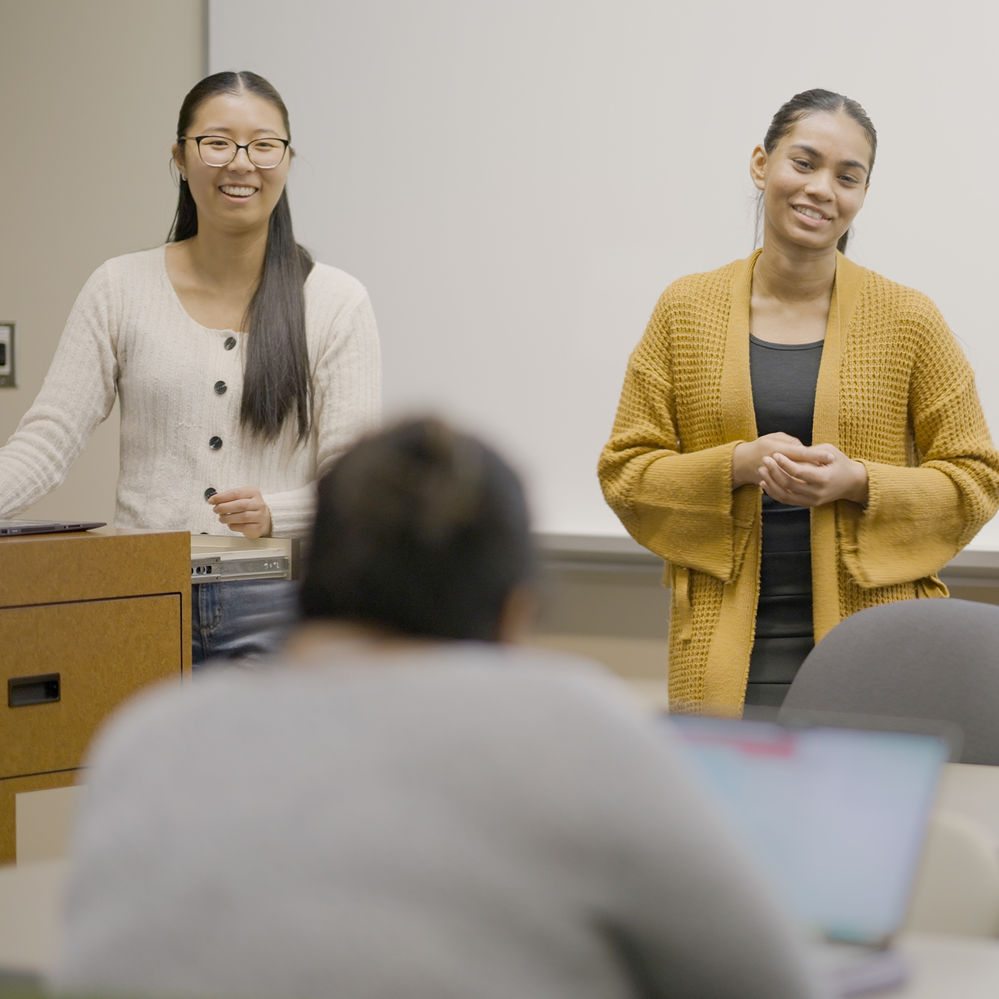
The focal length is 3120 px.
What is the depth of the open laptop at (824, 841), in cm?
285.0
